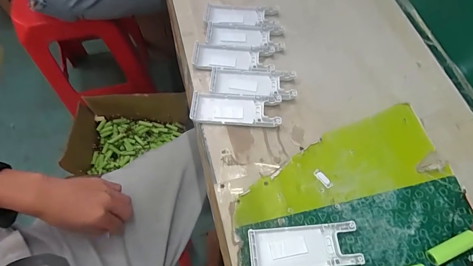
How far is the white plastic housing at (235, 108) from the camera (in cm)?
34.9
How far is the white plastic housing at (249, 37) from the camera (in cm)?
40.5
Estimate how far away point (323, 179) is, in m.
0.313
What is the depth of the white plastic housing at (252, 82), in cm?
36.4
